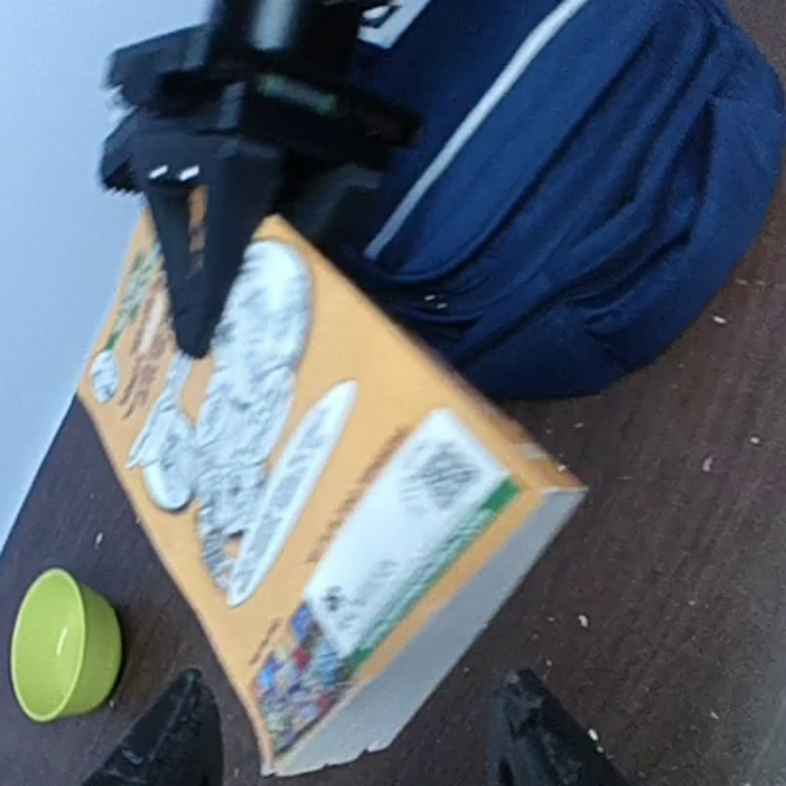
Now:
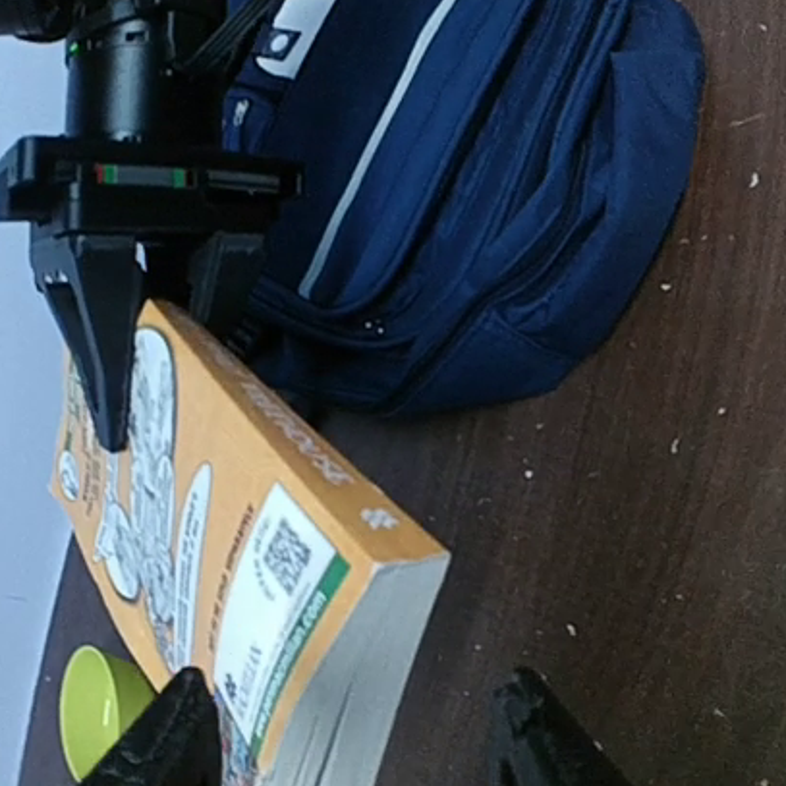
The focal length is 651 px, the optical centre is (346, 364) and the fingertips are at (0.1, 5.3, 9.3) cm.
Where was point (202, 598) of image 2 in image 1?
[312, 511]
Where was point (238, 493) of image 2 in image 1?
[390, 412]
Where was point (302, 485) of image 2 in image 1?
[471, 414]
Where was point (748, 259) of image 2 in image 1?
out of view
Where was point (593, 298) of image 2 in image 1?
[660, 315]
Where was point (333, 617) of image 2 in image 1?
[497, 532]
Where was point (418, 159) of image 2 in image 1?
[514, 151]
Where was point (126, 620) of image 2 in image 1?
[163, 531]
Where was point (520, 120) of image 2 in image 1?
[617, 139]
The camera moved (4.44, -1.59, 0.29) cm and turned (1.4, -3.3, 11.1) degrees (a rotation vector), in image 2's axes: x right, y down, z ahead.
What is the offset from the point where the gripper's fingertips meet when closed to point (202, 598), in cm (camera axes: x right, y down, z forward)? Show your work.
Match in image 1: (312, 511)
Lens distortion: significant, but it mostly cancels in the depth
Without the rotation = (312, 511) rotated by (-1.4, 3.3, -11.1) degrees = (380, 528)
Disparity in x = 380 - 202 = 178 px
Pixels from centre = 380 - 346 = 34 px
Depth = (focal length * move right - pixels from centre * move ahead) / disparity = (651 * 4.44 - 34 * 0.29) / 178 = (2890.44 - 9.86) / 178 = 2880.58 / 178 = 16.2 cm
Right of the camera ≈ -3.8 cm
Down from the camera ≈ 6.2 cm
Offset = (right, down, depth) - fingertips = (-3.8, 6.2, 16.2) - (0.1, 5.3, 9.3) = (-3.9, 0.9, 6.9) cm
Would the fingertips close on that exact spot? no
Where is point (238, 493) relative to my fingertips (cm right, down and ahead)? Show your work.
Match in image 1: (390, 412)
Lens distortion: small
Without the rotation = (390, 412) rotated by (-1.4, 3.3, -11.1) degrees = (438, 415)
Disparity in x = 438 - 238 = 200 px
Pixels from centre = 438 - 346 = 92 px
Depth = (focal length * move right - pixels from centre * move ahead) / disparity = (651 * 4.44 - 92 * 0.29) / 200 = (2890.44 - 26.68) / 200 = 2863.76 / 200 = 14.3 cm
Right of the camera = (x - centre x) * depth / focal length = (238 - 346) * 14.3 / 651 = -2.4 cm
Down from the camera = (y - centre y) * depth / focal length = (493 - 364) * 14.3 / 651 = 2.8 cm
Offset = (right, down, depth) - fingertips = (-2.4, 2.8, 14.3) - (0.1, 5.3, 9.3) = (-2.5, -2.5, 5.0) cm
Would the fingertips close on that exact spot? no
